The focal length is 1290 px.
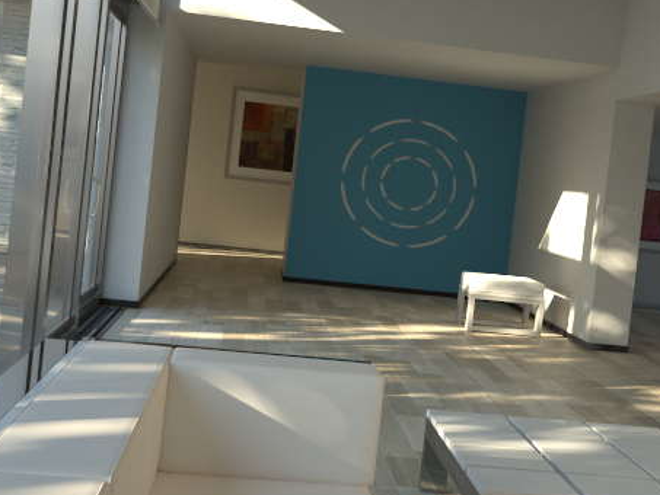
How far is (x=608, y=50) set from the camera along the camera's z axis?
9771 mm

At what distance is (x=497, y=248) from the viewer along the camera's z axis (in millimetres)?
13301

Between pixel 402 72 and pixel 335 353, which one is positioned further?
pixel 402 72

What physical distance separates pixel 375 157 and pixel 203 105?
4327 mm

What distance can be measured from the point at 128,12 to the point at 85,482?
7.89 m

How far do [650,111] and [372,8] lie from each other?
2292mm

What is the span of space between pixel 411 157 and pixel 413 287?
133cm

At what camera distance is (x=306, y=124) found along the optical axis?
516 inches

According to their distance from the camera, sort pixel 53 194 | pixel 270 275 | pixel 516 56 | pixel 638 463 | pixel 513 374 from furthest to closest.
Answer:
pixel 270 275
pixel 516 56
pixel 513 374
pixel 53 194
pixel 638 463

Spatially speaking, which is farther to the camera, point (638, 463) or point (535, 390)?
point (535, 390)

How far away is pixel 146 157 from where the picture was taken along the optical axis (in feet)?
31.6

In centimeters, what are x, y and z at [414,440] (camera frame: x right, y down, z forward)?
(38, 86, 579)

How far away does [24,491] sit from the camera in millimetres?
1897

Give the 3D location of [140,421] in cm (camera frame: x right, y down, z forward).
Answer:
(-35, 33, 249)

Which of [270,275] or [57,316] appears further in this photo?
[270,275]

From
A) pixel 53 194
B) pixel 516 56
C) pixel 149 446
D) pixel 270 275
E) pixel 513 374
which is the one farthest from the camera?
pixel 270 275

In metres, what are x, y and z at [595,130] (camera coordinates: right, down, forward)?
(2.15, -0.95, 10.34)

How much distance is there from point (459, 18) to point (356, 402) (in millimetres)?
6835

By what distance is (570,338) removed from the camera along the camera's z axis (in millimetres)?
10432

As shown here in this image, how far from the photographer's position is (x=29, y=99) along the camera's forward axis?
5115mm

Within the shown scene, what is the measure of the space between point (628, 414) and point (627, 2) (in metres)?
3.96

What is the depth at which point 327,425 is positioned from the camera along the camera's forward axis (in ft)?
10.7

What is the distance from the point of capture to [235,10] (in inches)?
378
